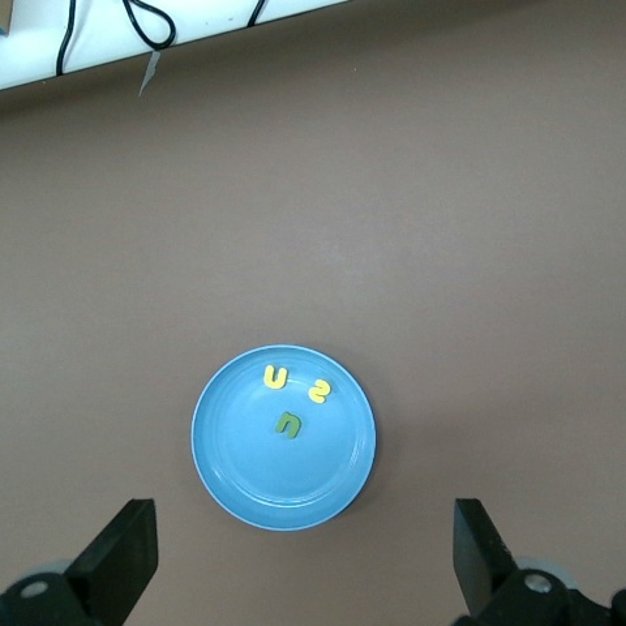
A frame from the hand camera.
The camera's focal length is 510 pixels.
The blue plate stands 1.8 centimetres high.
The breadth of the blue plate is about 19.8 centimetres.
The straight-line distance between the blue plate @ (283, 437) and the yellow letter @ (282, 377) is 6.6 centimetres.
